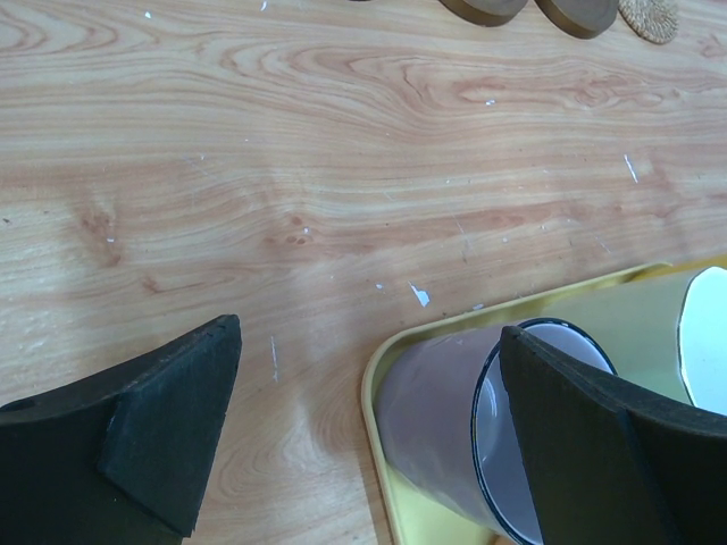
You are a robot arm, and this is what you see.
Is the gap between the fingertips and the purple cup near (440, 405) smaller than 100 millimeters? Yes
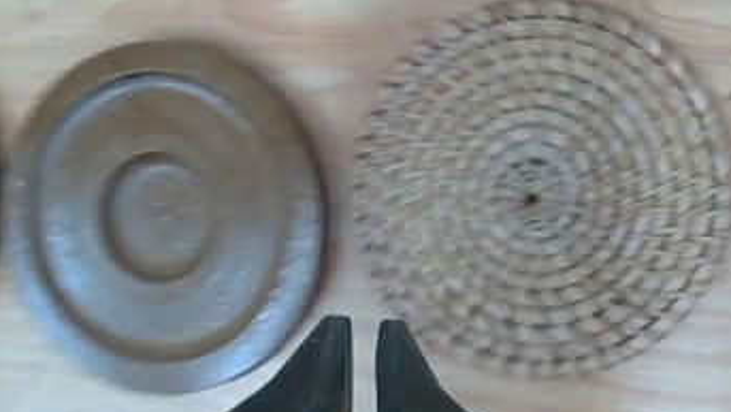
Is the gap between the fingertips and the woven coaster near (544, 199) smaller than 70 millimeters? No
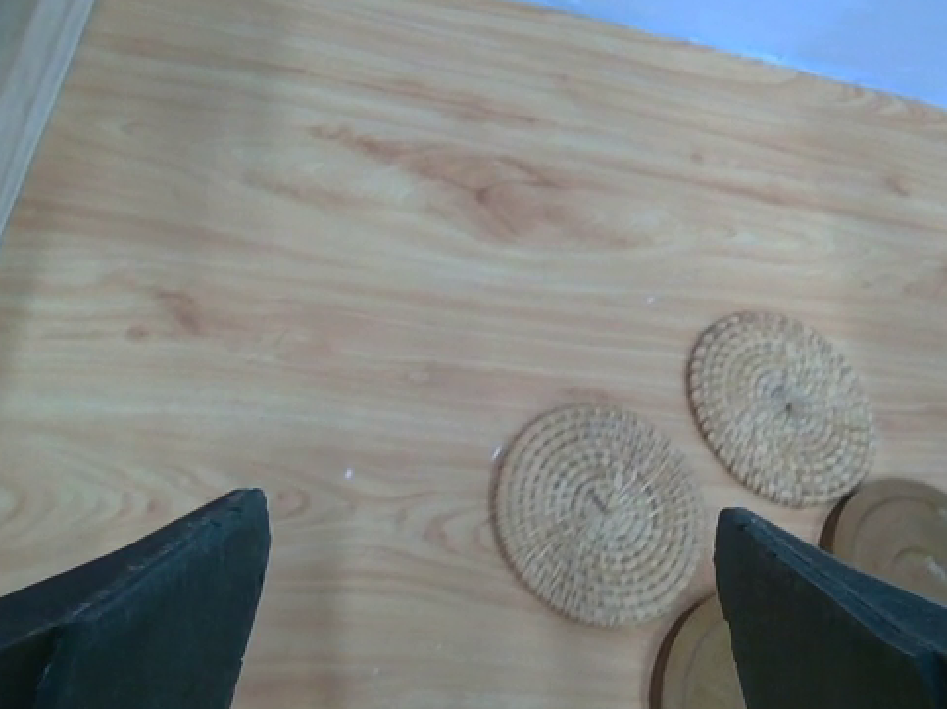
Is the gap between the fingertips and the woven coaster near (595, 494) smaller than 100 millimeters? No
